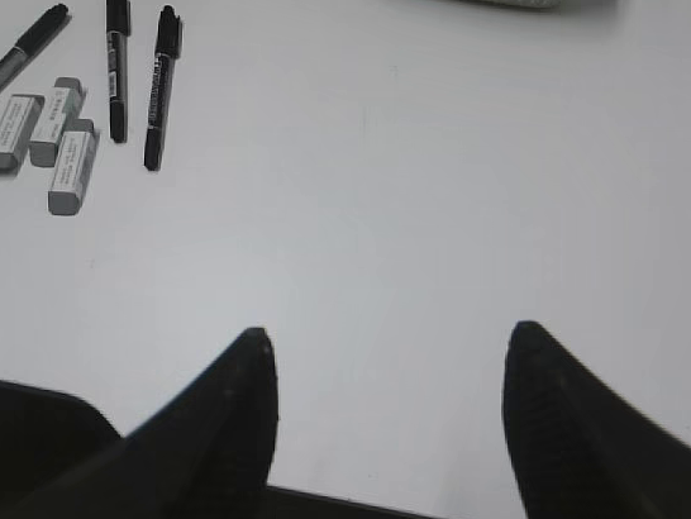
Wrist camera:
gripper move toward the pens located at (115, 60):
left: 18.0cm, up: 1.3cm and forward: 33.8cm
